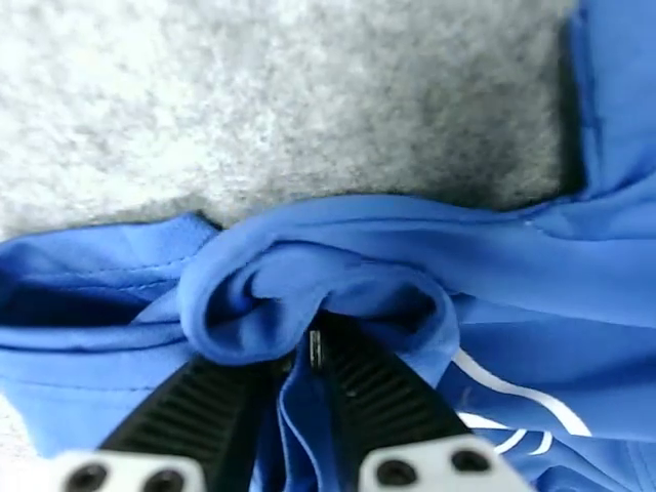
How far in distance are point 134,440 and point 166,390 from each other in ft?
0.047

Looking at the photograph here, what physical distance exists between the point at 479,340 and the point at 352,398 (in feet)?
0.204

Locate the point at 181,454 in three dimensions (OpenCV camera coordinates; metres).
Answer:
(-0.023, 0.037, 0.080)

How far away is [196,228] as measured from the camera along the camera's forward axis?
0.392 ft

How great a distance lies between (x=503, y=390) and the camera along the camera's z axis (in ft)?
0.480

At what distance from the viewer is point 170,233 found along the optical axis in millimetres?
118

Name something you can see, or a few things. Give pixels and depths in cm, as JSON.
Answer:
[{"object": "blue shirt", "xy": [338, 278], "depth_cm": 11.2}]

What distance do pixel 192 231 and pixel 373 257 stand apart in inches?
1.83

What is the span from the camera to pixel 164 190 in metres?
0.115

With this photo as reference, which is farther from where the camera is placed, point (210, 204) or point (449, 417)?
point (210, 204)

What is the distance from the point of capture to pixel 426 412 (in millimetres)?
89

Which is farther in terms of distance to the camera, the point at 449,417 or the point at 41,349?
the point at 41,349

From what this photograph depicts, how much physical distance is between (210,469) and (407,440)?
1.34 inches

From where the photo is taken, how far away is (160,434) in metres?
0.084

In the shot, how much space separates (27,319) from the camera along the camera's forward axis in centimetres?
12.3

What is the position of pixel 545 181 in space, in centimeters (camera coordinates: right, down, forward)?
(5.7, -1.5, 11.6)

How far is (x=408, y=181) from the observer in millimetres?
114
